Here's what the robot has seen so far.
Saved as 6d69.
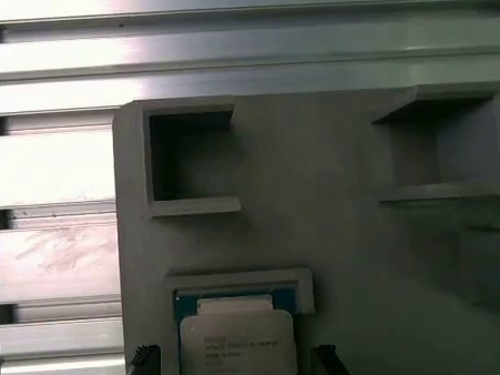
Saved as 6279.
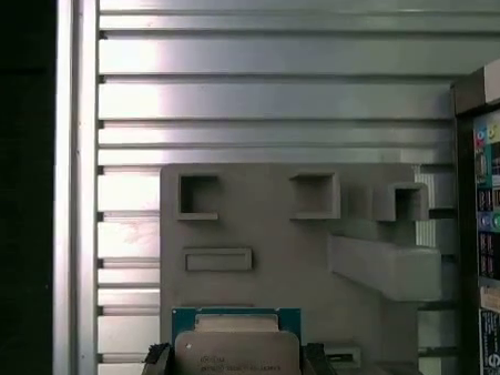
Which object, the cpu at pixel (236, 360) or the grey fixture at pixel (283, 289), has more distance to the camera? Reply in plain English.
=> the grey fixture
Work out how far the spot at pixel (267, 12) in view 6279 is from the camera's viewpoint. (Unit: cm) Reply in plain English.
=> 39.1 centimetres.
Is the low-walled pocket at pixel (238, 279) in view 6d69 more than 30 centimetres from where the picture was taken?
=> no
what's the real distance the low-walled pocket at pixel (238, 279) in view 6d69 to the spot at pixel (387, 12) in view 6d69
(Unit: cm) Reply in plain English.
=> They're about 13.3 centimetres apart.
